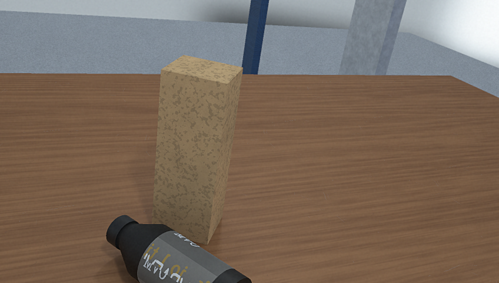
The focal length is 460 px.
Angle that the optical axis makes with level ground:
26°
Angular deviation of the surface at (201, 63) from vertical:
90°
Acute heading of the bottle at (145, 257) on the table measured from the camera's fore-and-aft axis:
57°
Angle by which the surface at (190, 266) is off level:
23°
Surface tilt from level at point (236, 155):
0°
